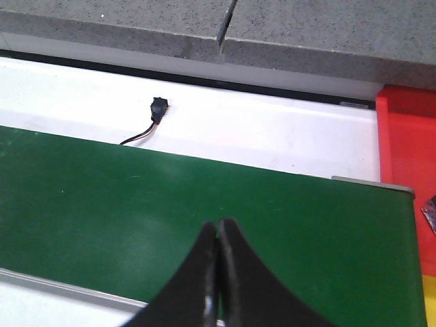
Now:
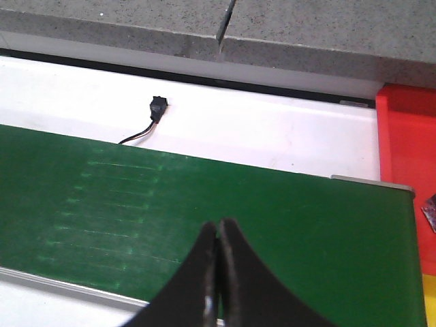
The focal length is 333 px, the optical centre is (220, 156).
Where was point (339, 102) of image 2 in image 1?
[339, 103]
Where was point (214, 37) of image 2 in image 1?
[215, 38]
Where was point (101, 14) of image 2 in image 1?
[102, 16]
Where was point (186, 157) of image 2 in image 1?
[186, 158]
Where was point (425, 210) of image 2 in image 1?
[425, 211]
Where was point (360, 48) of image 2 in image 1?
[360, 49]
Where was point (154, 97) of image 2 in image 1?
[154, 98]
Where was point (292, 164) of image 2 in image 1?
[292, 165]
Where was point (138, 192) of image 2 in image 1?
[139, 193]
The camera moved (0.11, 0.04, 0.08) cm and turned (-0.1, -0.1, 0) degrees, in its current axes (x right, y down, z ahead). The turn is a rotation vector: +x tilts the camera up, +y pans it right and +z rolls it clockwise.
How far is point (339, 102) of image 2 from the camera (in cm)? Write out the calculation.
Match in image 1: (339, 103)
Lens distortion: small
Without the rotation = (339, 103) rotated by (0.1, 0.1, 0) degrees = (340, 102)
Disparity in x = 340 − 339 = 1 px, too small to triangulate
Estimated depth ≈ 47.8 cm
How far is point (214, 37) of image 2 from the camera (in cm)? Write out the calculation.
Match in image 1: (215, 38)
Lens distortion: small
Without the rotation = (215, 38) rotated by (0.1, 0.1, 0) degrees = (216, 37)
Disparity in x = 216 − 214 = 2 px, too small to triangulate
Estimated depth ≈ 42.3 cm
